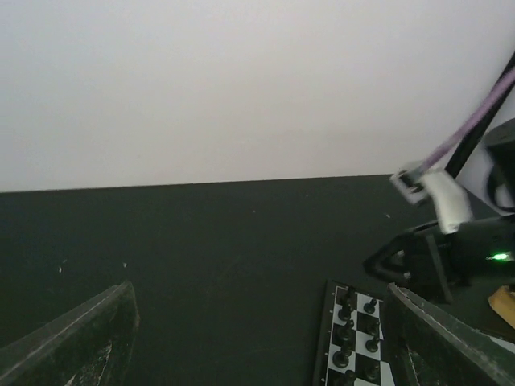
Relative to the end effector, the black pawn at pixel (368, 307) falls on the right.
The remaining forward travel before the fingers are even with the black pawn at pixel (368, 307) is 10.2 inches.
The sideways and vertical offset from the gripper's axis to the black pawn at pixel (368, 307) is 5.9 inches to the right and 10.3 inches down.
